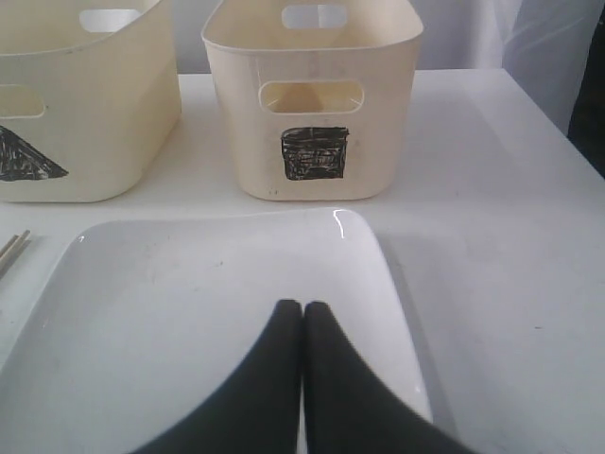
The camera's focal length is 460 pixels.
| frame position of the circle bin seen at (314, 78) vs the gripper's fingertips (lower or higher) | higher |
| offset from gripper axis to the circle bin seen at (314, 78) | 13 millimeters to the right / 41 millimeters up |
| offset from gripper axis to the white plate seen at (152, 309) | 107 millimeters to the left / 119 millimeters down |
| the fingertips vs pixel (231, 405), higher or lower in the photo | higher |
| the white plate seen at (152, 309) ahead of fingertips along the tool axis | 196 millimeters |
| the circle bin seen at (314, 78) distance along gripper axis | 248 millimeters |
